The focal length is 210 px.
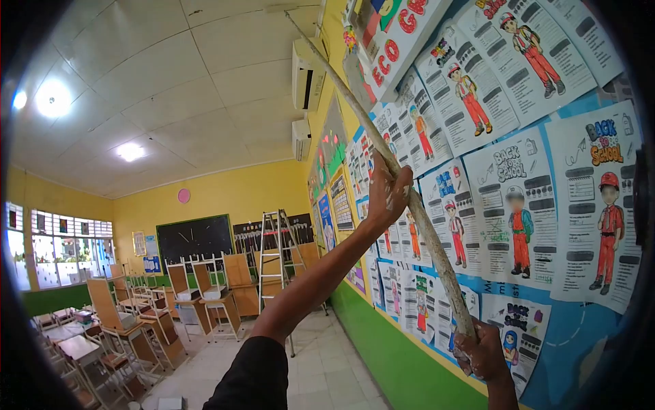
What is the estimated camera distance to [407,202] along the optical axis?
328 mm

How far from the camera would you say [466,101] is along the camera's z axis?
0.357 metres

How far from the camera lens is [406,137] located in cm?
65.3

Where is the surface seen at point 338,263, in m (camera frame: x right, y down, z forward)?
(0.013, 0.102, 0.320)

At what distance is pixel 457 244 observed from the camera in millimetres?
475

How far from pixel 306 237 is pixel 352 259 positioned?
15.729ft

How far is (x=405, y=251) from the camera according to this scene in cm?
78.2

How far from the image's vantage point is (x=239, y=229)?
4.781 metres

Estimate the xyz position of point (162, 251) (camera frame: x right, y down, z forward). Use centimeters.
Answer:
(-512.2, 162.8, 473.6)

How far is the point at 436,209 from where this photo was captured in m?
0.556

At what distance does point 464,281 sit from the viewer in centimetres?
45.4

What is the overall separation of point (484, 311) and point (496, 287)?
0.082 m

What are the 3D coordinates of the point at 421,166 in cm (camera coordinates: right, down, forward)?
(27.6, -9.7, 58.2)

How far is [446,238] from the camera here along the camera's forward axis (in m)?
0.526
